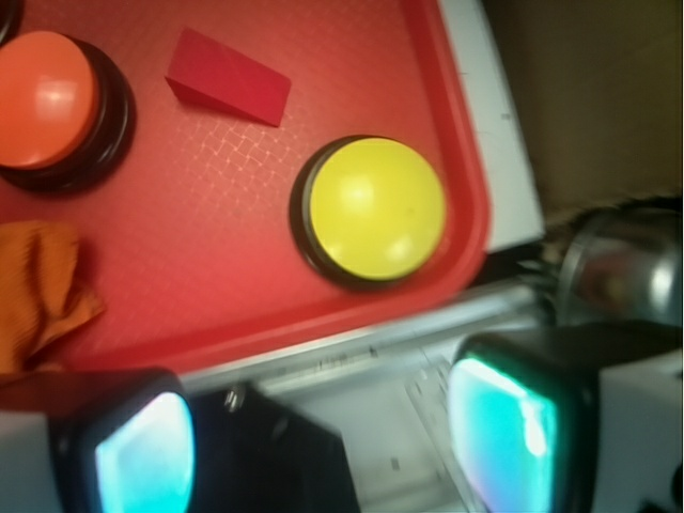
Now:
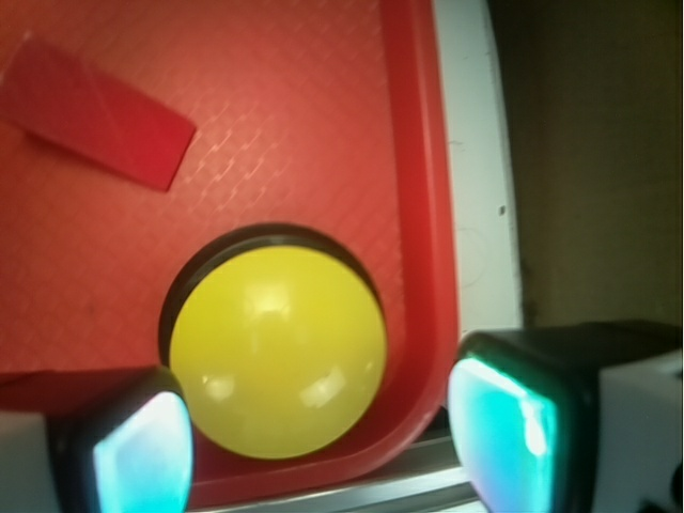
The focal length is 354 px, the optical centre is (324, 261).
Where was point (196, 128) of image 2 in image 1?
[291, 83]
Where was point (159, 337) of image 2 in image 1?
[293, 214]
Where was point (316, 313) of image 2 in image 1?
[397, 175]
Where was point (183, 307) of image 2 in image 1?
[316, 178]
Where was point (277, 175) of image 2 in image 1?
[348, 108]
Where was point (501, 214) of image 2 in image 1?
[506, 119]
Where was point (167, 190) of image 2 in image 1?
[278, 126]
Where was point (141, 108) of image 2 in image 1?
[258, 71]
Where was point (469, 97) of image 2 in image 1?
[469, 41]
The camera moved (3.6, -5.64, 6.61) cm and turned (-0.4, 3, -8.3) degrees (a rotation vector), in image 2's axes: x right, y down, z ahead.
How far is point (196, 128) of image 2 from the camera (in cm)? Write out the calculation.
In image 1: (291, 83)
Lens distortion: small
Without the rotation = (291, 83) rotated by (0.4, -3, 8.3) degrees = (299, 75)
Parallax in x = 299 - 196 = 103 px
Pixels from centre = 299 - 324 = -25 px
Depth = (focal length × move right - pixels from centre × move ahead) / parallax = (354 × 3.6 - (-25) × 6.61) / 103 = (1274.4 - (-165.25)) / 103 = 1439.65 / 103 = 14.0 cm
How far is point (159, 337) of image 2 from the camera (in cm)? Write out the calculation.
In image 1: (293, 214)
Lens distortion: small
Without the rotation = (293, 214) rotated by (0.4, -3, 8.3) degrees = (282, 206)
Parallax in y = 206 - 337 = -131 px
Pixels from centre = 206 - 261 = -55 px
Depth = (focal length × move down - pixels from centre × move ahead) / parallax = (354 × (-5.64) - (-55) × 6.61) / (-131) = (-1996.56 - (-363.55)) / (-131) = -1633.01 / (-131) = 12.5 cm
